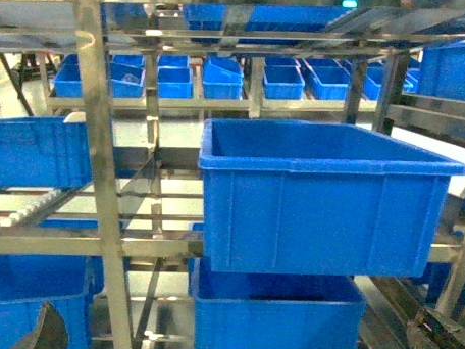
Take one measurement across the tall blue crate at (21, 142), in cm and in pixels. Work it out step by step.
True span ≈ 16.2 cm
Edge pixels: (21, 118), (21, 186)
Span in the image = 186 − 118 = 68 px
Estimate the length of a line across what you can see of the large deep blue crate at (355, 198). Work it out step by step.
True span ≈ 33.3 cm
Edge pixels: (204, 194), (442, 201)
Span in the image = √((442 − 204)² + (201 − 194)²) = 238 px
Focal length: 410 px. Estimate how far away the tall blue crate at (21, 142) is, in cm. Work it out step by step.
Depth = focal length × true span ÷ span in the image = 410 × 16.2 ÷ 68 = 97.7 cm
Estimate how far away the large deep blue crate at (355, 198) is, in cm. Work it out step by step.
Depth = focal length × true span ÷ span in the image = 410 × 33.3 ÷ 238 = 57.4 cm
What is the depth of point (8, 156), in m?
1.00
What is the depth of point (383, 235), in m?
0.59
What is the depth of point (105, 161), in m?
0.68
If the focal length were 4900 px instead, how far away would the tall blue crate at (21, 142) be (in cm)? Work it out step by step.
Depth = focal length × true span ÷ span in the image = 4900 × 16.2 ÷ 68 = 1167.4 cm
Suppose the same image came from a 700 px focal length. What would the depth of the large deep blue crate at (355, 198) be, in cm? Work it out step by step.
Depth = focal length × true span ÷ span in the image = 700 × 33.3 ÷ 238 = 97.9 cm
